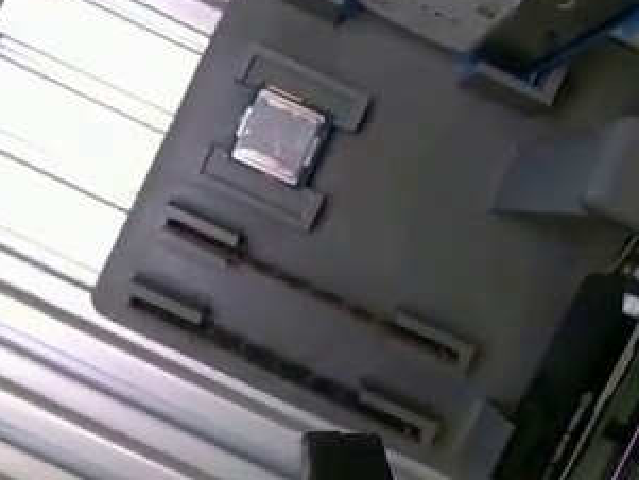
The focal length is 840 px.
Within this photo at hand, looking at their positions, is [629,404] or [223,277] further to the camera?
[629,404]

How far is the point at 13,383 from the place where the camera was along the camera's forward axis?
1.232ft

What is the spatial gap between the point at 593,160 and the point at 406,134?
13.1 cm

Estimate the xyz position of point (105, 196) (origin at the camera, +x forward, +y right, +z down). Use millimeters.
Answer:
(374, -97, -20)

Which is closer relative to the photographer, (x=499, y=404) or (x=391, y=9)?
(x=391, y=9)

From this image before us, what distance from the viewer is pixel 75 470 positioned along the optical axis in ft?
1.244

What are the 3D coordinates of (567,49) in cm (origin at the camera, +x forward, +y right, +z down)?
(30.5, 9.0, -6.9)

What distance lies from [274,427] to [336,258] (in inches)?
3.24

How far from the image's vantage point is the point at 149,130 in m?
0.372

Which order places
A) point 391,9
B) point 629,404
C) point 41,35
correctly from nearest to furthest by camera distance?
point 391,9, point 41,35, point 629,404

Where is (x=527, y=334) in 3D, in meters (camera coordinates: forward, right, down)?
(0.379, 0.092, 0.042)

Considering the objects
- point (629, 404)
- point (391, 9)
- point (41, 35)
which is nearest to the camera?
point (391, 9)

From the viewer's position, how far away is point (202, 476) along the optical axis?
38.2 centimetres

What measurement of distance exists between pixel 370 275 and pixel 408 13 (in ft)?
0.372

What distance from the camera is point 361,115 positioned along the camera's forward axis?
0.360 metres

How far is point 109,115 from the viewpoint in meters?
0.371

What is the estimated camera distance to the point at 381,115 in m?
0.370

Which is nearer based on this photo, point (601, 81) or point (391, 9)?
point (391, 9)

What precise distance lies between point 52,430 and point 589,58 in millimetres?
293

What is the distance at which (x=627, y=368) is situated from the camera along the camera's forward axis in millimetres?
308

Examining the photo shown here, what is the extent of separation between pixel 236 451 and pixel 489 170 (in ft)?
0.555

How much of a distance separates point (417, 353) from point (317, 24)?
0.149 metres

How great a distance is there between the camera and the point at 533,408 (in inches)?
13.34
